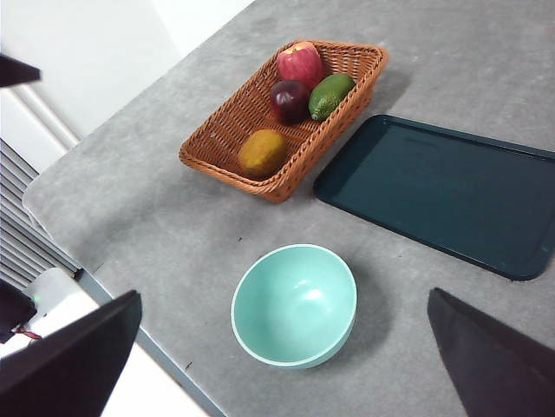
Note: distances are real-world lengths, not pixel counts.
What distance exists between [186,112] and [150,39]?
0.908 metres

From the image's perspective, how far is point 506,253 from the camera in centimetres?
37.8

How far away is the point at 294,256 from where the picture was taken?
1.340 feet

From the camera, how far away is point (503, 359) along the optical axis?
0.086 metres

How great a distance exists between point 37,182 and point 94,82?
2.557 ft

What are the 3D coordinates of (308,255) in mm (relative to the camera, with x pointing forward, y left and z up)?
(405, -25, -50)

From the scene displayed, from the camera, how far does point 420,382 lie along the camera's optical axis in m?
0.336

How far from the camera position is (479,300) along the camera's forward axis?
1.194ft

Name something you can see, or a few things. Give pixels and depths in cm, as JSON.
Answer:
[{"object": "bowl", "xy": [295, 304], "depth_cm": 41.2}, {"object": "brown wicker basket", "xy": [226, 129], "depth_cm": 59.3}, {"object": "green fruit", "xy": [331, 95], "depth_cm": 53.3}, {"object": "yellowish fruit", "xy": [263, 152], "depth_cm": 51.0}, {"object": "red apple", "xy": [300, 63], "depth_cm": 57.9}, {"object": "plate", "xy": [442, 190], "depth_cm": 44.7}]

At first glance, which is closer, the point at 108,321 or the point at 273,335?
the point at 108,321

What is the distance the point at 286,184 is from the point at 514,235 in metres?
0.253

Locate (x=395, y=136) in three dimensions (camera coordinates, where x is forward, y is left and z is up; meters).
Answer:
(0.524, -0.148, 0.094)

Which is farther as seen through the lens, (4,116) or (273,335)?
(4,116)

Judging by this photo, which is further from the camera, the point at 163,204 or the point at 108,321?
the point at 163,204

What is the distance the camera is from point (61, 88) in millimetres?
1313

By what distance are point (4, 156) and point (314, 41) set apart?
1.160 meters

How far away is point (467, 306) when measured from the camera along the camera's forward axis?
0.352 feet

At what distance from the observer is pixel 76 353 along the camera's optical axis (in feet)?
0.298
